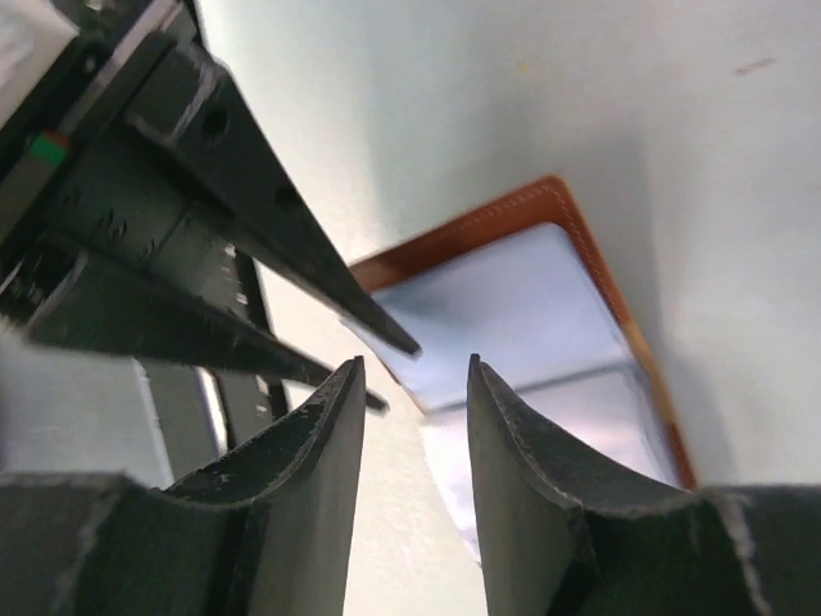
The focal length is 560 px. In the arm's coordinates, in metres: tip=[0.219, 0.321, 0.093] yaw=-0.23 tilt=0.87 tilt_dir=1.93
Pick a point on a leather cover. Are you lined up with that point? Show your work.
Leather cover: pixel (538, 204)
Spot straight below the gripper: (503, 328)
Error right in the image ≈ 0.015 m
Error up in the image ≈ 0.042 m
Image right, in the arm's axes = (cos(yaw), sin(yaw)) = (cos(-0.23), sin(-0.23)) = (0.974, -0.228)
Image up, in the arm's axes = (-sin(yaw), cos(yaw)) = (0.228, 0.974)
Move = error right * image right + error up * image up = 0.015 * (0.974, -0.228) + 0.042 * (0.228, 0.974) = (0.024, 0.037) m
Target = tip + move = (0.219, 0.321) + (0.024, 0.037) = (0.243, 0.358) m
Distance to move = sqrt(0.024^2 + 0.037^2) = 0.044 m
Lined up (within 0.02 m)? 0.044 >= 0.02, so no
